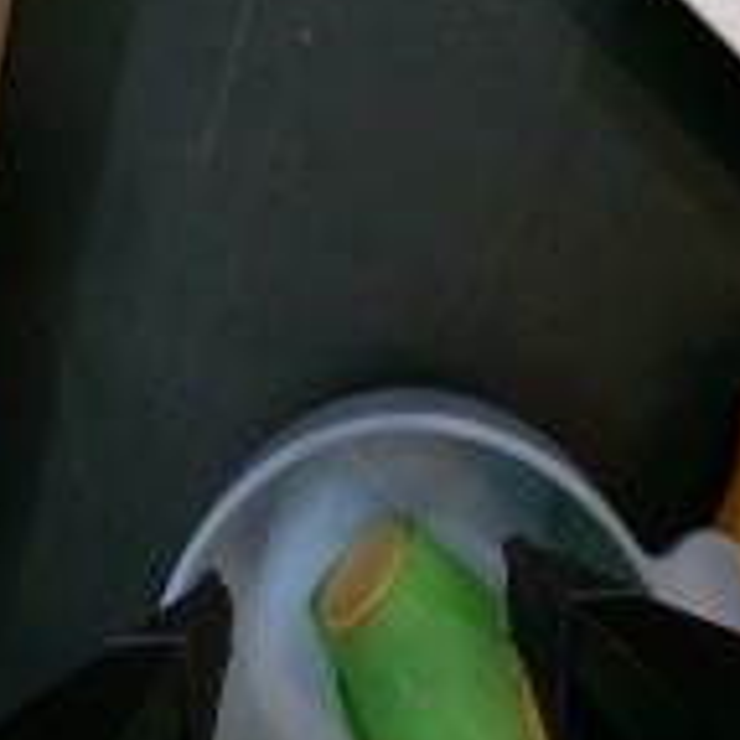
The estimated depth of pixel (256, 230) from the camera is two hundred twenty-seven millimetres.
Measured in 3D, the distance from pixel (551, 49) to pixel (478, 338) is fifty-nine millimetres.
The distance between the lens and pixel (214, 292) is two hundred thirty-two millimetres.
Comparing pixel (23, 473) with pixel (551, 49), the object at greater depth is pixel (23, 473).
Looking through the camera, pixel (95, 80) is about two hundred twenty-five millimetres away.
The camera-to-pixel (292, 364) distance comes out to two hundred thirty-two millimetres.
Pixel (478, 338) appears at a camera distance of two hundred twenty-six millimetres.
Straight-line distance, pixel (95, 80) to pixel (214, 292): fifty-three millimetres.
